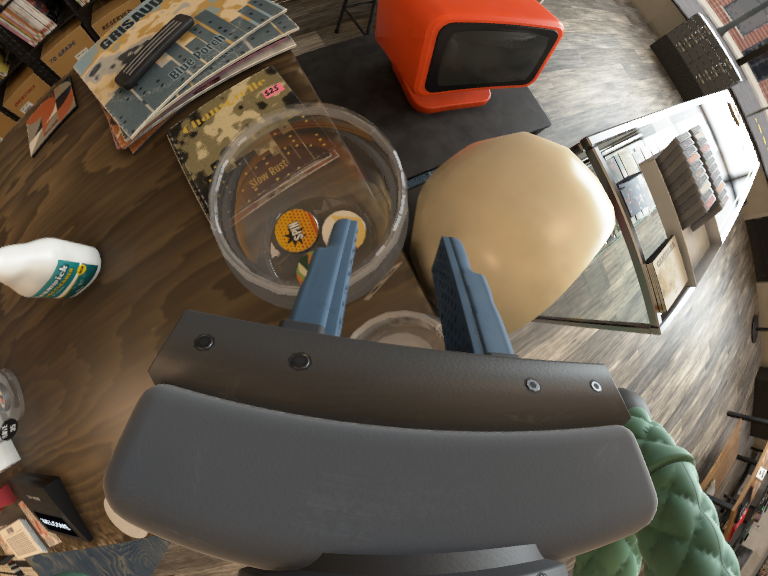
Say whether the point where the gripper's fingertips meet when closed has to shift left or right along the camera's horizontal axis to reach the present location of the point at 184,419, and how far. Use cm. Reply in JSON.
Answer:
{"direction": "left", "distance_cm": 3.9}

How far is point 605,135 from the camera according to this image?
20.94 inches

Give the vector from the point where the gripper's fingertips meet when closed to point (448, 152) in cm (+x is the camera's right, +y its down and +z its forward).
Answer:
(13.9, -28.4, 51.3)

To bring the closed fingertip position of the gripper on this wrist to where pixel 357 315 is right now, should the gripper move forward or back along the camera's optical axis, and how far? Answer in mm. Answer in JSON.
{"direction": "forward", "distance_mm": 252}

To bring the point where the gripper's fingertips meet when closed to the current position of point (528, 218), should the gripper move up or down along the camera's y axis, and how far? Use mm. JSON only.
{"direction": "up", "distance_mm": 54}

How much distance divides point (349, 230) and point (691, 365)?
3.285 m

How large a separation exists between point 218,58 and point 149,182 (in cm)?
21.2

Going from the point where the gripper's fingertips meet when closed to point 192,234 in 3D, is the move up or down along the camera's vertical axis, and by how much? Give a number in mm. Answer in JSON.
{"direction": "up", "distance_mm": 52}

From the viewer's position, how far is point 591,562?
0.249 m

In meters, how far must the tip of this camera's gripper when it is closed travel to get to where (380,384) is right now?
0.100

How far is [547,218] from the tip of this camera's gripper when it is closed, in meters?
0.242

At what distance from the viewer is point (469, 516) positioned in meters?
0.039

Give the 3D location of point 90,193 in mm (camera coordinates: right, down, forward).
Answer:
(-468, -151, 341)

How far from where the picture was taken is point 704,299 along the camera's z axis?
1.882 meters

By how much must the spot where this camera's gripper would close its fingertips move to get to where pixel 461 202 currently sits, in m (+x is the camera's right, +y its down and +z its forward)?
(0.081, -0.076, 0.191)

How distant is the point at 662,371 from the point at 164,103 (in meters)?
2.972

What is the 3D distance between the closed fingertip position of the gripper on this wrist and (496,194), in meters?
0.225

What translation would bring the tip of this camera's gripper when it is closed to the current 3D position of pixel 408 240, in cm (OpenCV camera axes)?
(4.4, -7.6, 49.2)

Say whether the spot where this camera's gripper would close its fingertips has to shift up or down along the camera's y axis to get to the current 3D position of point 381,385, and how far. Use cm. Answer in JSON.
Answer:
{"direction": "down", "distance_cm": 3.9}

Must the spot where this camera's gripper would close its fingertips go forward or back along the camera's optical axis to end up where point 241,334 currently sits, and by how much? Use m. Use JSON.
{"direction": "back", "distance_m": 0.090}
